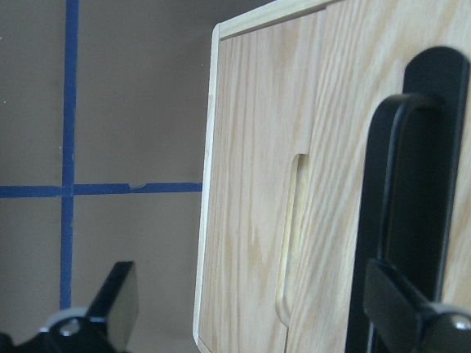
- how much further does the gripper need to advance to be level with the handle at (401,231)
Roughly is fine.
- Something like 7 millimeters.
- Checking alignment with the handle at (401,231): does the arm go left or right?
- Should be right.
- On the wrist camera, does the arm need to shift up or down to be pointed dead at the handle at (401,231)?
- Camera frame says up.
